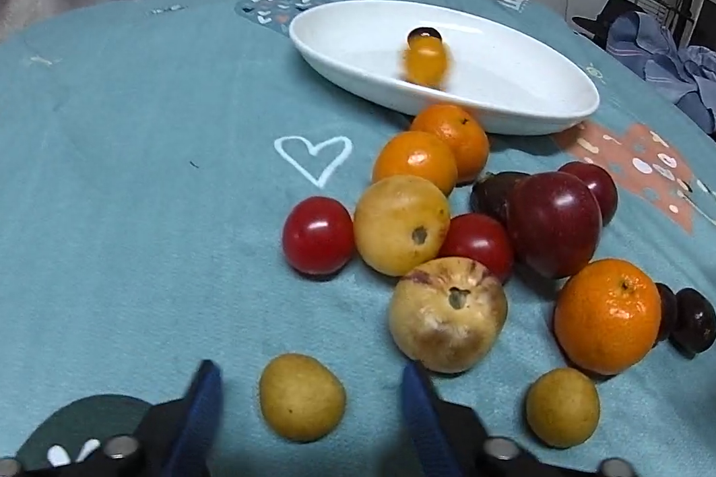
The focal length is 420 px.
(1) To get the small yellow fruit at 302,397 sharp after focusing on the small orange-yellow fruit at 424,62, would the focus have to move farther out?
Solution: no
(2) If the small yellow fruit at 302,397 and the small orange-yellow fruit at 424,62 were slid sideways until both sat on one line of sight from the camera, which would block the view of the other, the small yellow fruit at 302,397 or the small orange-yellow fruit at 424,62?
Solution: the small yellow fruit
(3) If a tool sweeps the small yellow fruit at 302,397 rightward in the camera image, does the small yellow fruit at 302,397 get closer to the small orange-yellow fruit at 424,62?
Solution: yes
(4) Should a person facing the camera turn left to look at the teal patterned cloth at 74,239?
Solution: no
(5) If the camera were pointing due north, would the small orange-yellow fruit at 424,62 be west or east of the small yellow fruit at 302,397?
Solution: east
